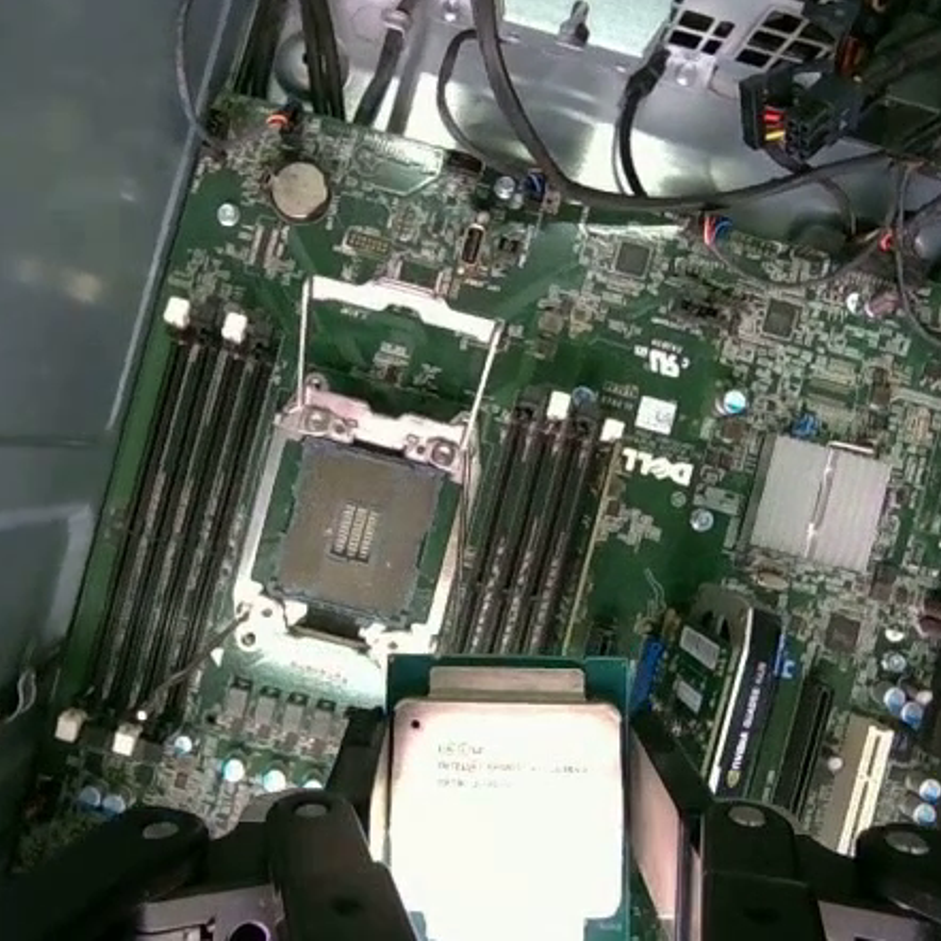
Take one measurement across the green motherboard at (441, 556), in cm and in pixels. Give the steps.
Physical size ≈ 30.8 cm
Edges: (113, 476), (934, 677)
Size in the image = sqrt((934 - 113)^2 + (677 - 476)^2) = 845 px
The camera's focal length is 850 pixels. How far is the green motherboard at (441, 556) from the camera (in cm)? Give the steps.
Distance = focal length * physical size / size in the image = 850 * 30.8 / 845 = 31.0 cm
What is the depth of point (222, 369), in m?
0.300
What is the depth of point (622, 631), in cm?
30.7
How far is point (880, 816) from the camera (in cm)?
30.4
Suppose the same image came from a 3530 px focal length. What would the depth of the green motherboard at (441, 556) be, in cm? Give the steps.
Distance = focal length * physical size / size in the image = 3530 * 30.8 / 845 = 128.7 cm
